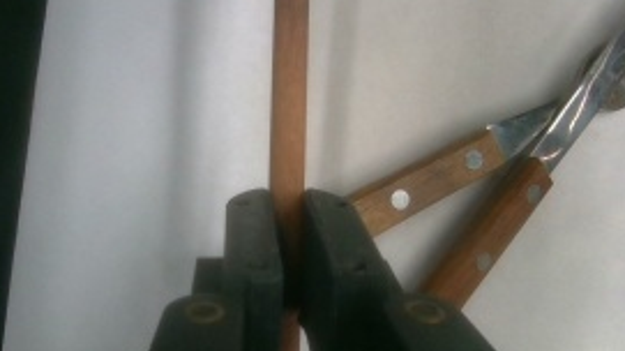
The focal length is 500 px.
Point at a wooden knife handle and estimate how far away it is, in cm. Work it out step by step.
Pixel: (460, 271)
Opposite edges: (473, 219), (506, 245)
Size in pixels = √((506 - 473)² + (245 - 219)²) = 42 px
Real size ≈ 1.3 cm
Depth = focal length × real size / size in pixels = 500 × 1.3 / 42 = 15.5 cm
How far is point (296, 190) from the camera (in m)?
0.092
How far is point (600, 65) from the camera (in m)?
0.166
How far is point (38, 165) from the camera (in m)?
0.144
